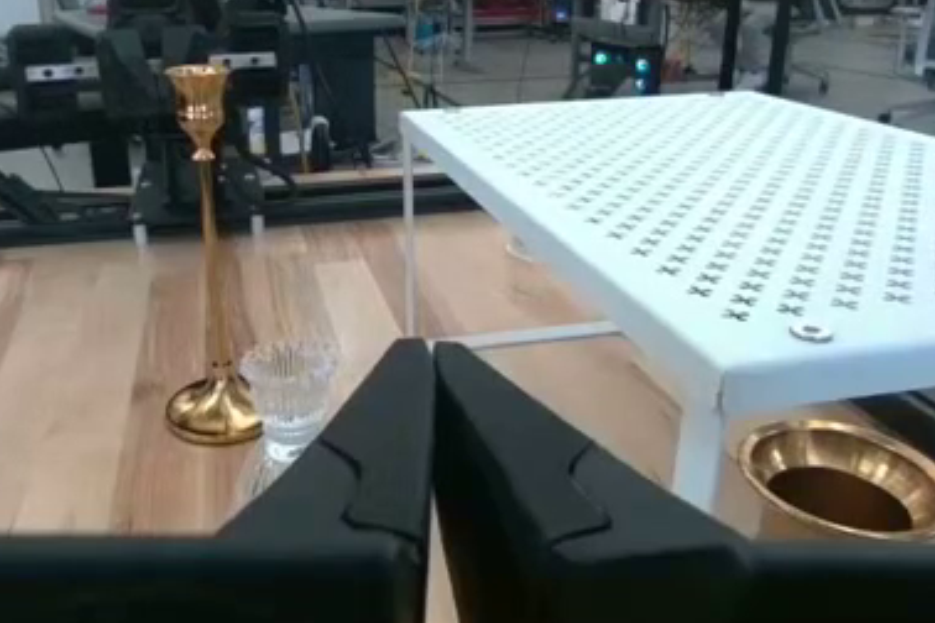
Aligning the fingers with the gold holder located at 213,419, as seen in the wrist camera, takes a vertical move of 186 mm down.
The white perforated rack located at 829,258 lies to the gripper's right.
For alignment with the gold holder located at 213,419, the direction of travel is left.
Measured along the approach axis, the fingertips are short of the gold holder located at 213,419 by 273 mm.
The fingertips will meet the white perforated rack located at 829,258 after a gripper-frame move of 129 mm right, 33 mm down and 124 mm forward.
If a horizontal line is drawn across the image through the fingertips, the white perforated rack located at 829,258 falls above it.
